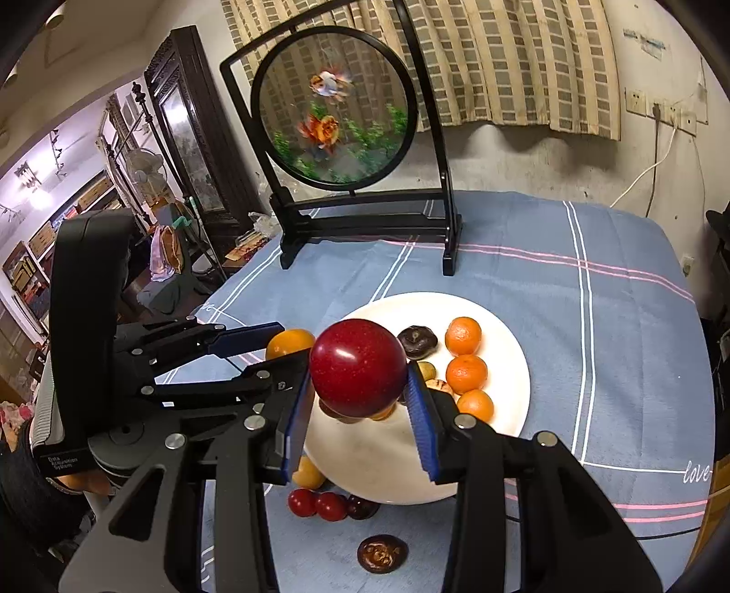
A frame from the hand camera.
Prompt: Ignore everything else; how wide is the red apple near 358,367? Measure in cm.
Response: 3.7 centimeters

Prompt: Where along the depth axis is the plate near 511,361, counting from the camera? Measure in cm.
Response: 26.2 centimeters

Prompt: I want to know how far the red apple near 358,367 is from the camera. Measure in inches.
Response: 3.8 inches

